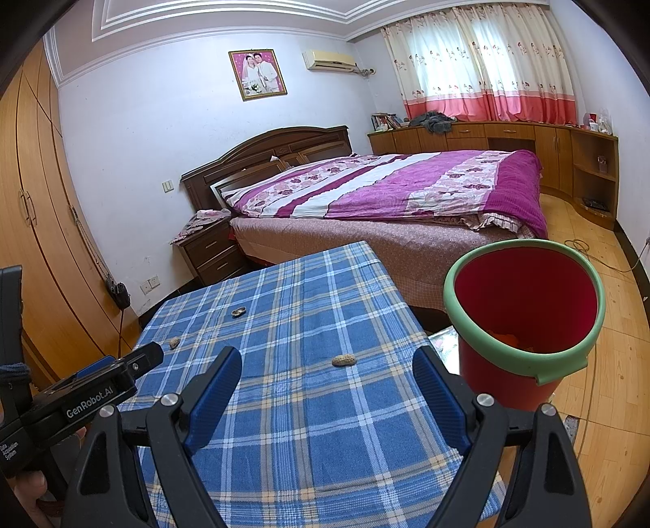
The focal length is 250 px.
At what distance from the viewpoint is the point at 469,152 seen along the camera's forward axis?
164.1cm

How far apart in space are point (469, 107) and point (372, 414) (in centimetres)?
353.9

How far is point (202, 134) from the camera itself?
175.4 cm

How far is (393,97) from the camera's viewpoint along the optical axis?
2.841m

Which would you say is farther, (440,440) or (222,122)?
(222,122)

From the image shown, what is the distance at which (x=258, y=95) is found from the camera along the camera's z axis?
1.973 m

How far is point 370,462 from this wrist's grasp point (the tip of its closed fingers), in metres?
0.136

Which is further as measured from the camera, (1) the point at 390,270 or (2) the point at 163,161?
(2) the point at 163,161

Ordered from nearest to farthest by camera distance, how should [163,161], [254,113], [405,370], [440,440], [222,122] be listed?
1. [440,440]
2. [405,370]
3. [163,161]
4. [222,122]
5. [254,113]

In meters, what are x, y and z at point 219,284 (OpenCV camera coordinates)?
(-0.265, 0.006, 0.586)

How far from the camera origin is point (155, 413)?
0.203 ft

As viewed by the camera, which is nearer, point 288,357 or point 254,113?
point 288,357

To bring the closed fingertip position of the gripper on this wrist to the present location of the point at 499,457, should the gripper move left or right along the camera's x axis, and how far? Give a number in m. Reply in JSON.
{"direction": "right", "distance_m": 0.048}

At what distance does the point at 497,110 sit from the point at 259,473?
11.534 ft

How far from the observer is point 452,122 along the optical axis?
224.0 centimetres

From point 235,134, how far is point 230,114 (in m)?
0.227

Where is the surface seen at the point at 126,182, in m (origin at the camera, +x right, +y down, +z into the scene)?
(-1.624, -0.813, 1.418)

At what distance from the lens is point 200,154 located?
5.908 ft

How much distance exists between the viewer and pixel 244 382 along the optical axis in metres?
0.298

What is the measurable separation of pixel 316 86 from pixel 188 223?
226.4 cm

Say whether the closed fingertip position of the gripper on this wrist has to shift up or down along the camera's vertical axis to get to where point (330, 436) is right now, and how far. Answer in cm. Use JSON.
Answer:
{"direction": "down", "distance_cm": 11.3}

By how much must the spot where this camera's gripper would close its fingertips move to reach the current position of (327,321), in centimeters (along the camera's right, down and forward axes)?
(0.1, 2.1, 23.4)

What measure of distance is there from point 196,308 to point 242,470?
16.38 inches

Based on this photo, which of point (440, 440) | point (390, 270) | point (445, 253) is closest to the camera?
point (440, 440)

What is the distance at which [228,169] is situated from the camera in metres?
1.979

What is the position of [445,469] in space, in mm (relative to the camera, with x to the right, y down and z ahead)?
(100, 157, 147)

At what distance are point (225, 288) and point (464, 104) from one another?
11.403 feet
